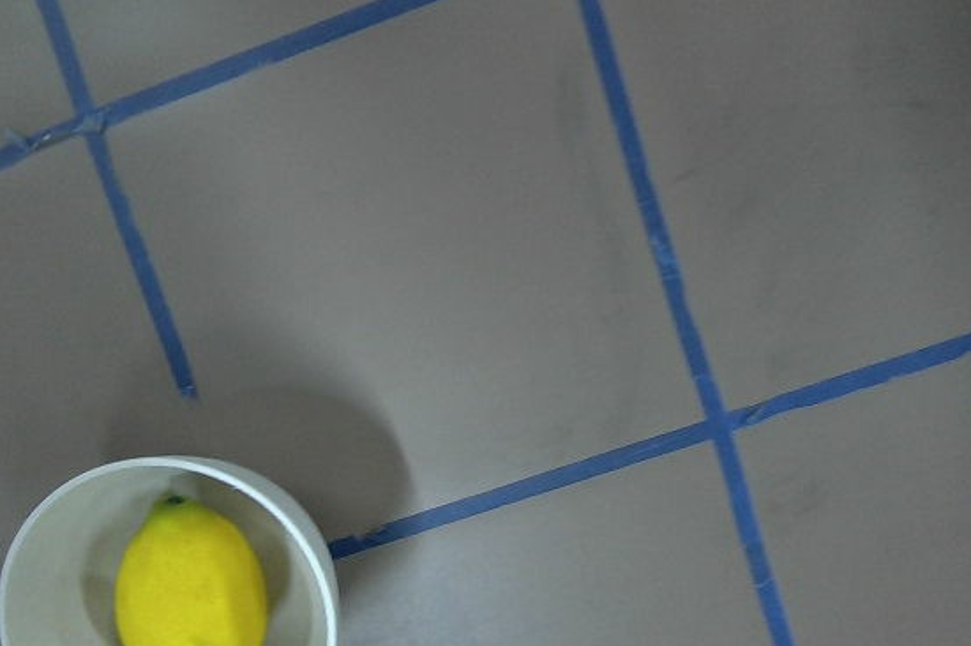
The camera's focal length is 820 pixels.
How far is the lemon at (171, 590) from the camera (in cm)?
37.7
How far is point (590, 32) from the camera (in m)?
0.38
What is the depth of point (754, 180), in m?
0.39
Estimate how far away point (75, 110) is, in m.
0.40
